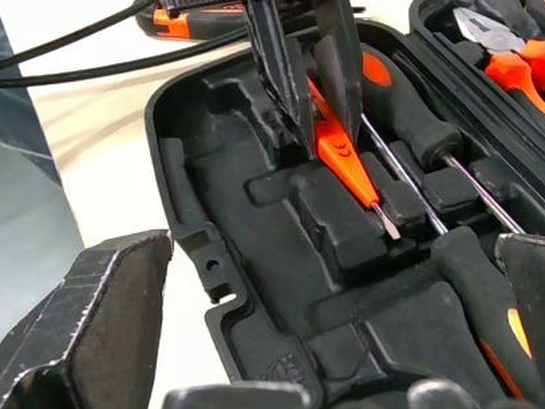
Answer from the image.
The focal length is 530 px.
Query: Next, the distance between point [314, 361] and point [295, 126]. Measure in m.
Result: approx 0.11 m
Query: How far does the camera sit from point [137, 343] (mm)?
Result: The depth is 78 mm.
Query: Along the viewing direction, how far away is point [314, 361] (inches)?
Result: 7 in, roughly.
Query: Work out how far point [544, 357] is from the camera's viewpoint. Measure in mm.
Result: I'd say 84 mm.
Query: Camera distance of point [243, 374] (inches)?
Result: Somewhere near 7 in.
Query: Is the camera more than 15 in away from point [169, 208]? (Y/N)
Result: N.
